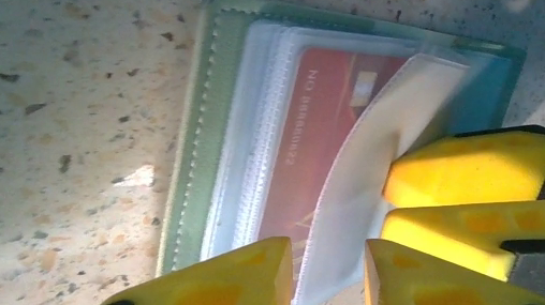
axial distance tip to the red credit card at x=327, y=124 - 0.035 m
